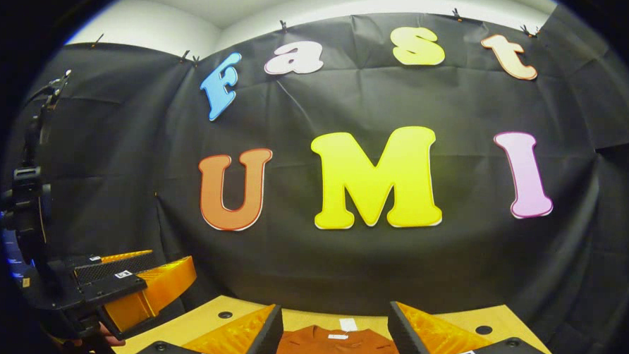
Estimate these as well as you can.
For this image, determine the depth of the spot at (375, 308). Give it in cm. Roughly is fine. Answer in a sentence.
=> The spot at (375, 308) sits 59 centimetres from the camera.
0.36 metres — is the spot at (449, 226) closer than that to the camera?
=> nope
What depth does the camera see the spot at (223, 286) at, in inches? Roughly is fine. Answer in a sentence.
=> In camera coordinates, the spot at (223, 286) has a depth of 30 inches.
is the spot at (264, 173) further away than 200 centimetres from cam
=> nope
